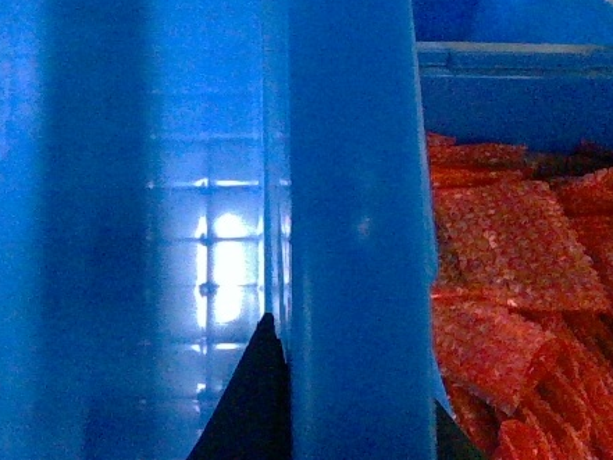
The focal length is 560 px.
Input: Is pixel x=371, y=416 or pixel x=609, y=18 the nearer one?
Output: pixel x=371, y=416
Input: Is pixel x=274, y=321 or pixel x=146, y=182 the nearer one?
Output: pixel x=274, y=321
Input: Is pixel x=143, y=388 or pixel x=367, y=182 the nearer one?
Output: pixel x=367, y=182
